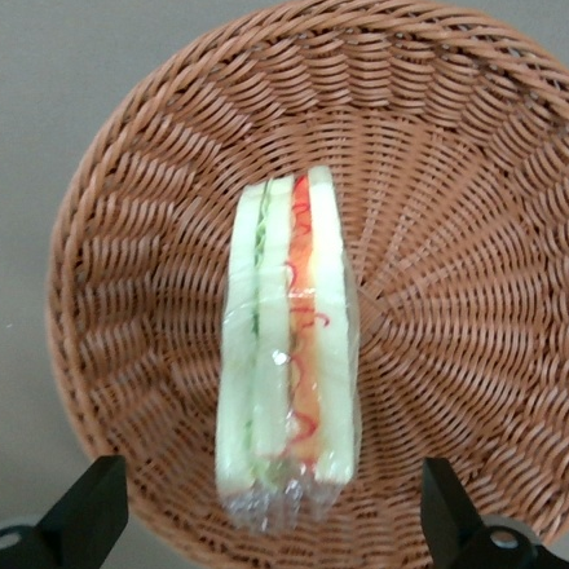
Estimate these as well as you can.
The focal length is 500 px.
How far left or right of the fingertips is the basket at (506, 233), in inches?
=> Best guess: 4.5 inches right.
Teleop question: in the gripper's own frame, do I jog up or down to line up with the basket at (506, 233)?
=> Shift up.
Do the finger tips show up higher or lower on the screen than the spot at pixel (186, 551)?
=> In the photo, the finger tips appear higher than the spot at pixel (186, 551).
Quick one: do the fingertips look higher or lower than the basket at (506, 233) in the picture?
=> In the picture, the fingertips appear lower than the basket at (506, 233).
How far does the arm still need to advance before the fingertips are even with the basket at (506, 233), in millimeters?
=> Still 116 millimeters.
